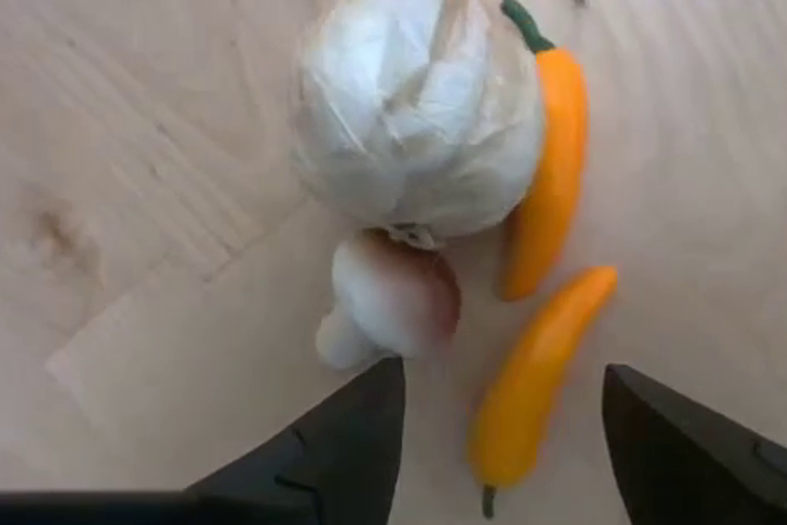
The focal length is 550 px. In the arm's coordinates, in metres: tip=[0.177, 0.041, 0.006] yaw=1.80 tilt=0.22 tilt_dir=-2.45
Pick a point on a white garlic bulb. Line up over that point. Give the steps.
White garlic bulb: pixel (406, 110)
Spot straight below the gripper: (510, 371)
Gap right in the image ≈ -0.016 m
Gap up in the image ≈ 0.048 m
Image right, in the arm's axes = (cos(yaw), sin(yaw)) = (cos(1.80), sin(1.80)) = (-0.227, 0.974)
Image up, in the arm's axes = (-sin(yaw), cos(yaw)) = (-0.974, -0.227)
Move = gap right × image right + gap up × image up = -0.016 × (-0.227, 0.974) + 0.048 × (-0.974, -0.227) = (-0.043, -0.026) m
Goal = tip + move = (0.177, 0.041) + (-0.043, -0.026) = (0.134, 0.015) m
Length of the move = √((-0.043)² + (-0.026)²) = 0.050 m
Lined up before the move (within 0.02 m)? 0.050 ≥ 0.02, so no
